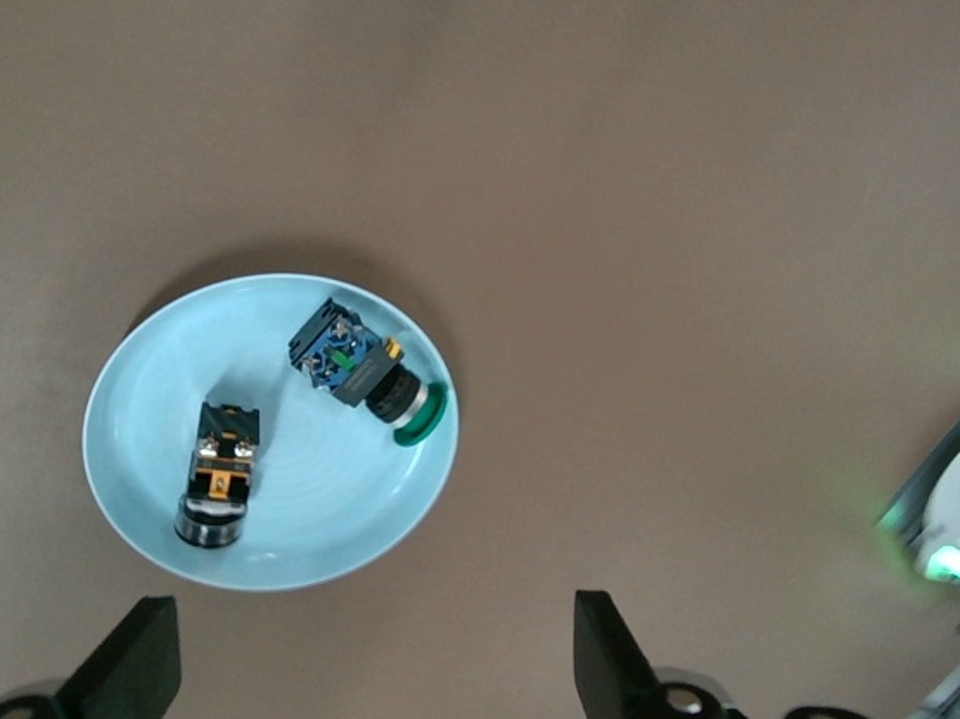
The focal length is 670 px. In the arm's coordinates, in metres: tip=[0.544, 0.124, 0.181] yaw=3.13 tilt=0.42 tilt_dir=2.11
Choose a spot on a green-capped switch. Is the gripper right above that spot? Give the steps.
Green-capped switch: at (365, 377)
Going straight down, the gripper lands at: (317, 339)
Offset right in the image ≈ 0.021 m
Offset up in the image ≈ -0.021 m
Image right, in the arm's axes = (cos(yaw), sin(yaw)) = (cos(3.13), sin(3.13)) = (-1.000, 0.012)
Image up, in the arm's axes = (-sin(yaw), cos(yaw)) = (-0.012, -1.000)
Move = offset right * image right + offset up * image up = 0.021 * (-1.000, 0.012) + (-0.021) * (-0.012, -1.000) = (-0.021, 0.021) m
Target = tip + move = (0.544, 0.124) + (-0.021, 0.021) = (0.523, 0.145) m
Distance to move = sqrt((-0.021)^2 + 0.021^2) = 0.030 m
Lined up (within 0.02 m)? 0.030 >= 0.02, so no
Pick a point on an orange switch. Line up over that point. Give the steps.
Orange switch: at (218, 481)
Going straight down, the gripper lands at: (317, 339)
Offset right in the image ≈ -0.053 m
Offset up in the image ≈ -0.067 m
Image right, in the arm's axes = (cos(yaw), sin(yaw)) = (cos(3.13), sin(3.13)) = (-1.000, 0.012)
Image up, in the arm's axes = (-sin(yaw), cos(yaw)) = (-0.012, -1.000)
Move = offset right * image right + offset up * image up = -0.053 * (-1.000, 0.012) + (-0.067) * (-0.012, -1.000) = (0.054, 0.066) m
Target = tip + move = (0.544, 0.124) + (0.054, 0.066) = (0.598, 0.190) m
Distance to move = sqrt(0.054^2 + 0.066^2) = 0.085 m
Lined up before moving (within 0.02 m)? 0.085 >= 0.02, so no
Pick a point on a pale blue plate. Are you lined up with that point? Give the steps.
Pale blue plate: at (331, 510)
Going straight down, the gripper lands at: (317, 339)
Offset right in the image ≈ 0.001 m
Offset up in the image ≈ -0.121 m
Image right, in the arm's axes = (cos(yaw), sin(yaw)) = (cos(3.13), sin(3.13)) = (-1.000, 0.012)
Image up, in the arm's axes = (-sin(yaw), cos(yaw)) = (-0.012, -1.000)
Move = offset right * image right + offset up * image up = 0.001 * (-1.000, 0.012) + (-0.121) * (-0.012, -1.000) = (0.000, 0.121) m
Target = tip + move = (0.544, 0.124) + (0.000, 0.121) = (0.544, 0.245) m
Distance to move = sqrt(0.000^2 + 0.121^2) = 0.121 m
Lined up (within 0.02 m)? 0.121 >= 0.02, so no
